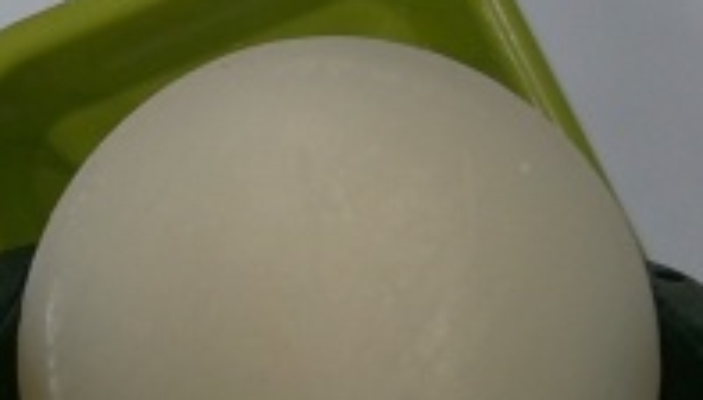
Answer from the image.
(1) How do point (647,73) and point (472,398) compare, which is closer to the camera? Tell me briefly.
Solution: Weighing point (647,73) against point (472,398) for camera distance, the nearer is point (472,398).
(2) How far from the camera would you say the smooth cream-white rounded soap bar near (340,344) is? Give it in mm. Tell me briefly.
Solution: From the lens, the smooth cream-white rounded soap bar near (340,344) is about 70 millimeters away.
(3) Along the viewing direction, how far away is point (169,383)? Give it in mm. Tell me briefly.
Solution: Point (169,383) appears at a camera distance of 69 millimeters.
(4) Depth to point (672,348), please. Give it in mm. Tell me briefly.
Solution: From the viewpoint of this photo, point (672,348) is 83 millimeters away.
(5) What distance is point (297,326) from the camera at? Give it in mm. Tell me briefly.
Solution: The distance from the camera to point (297,326) is 69 millimeters.
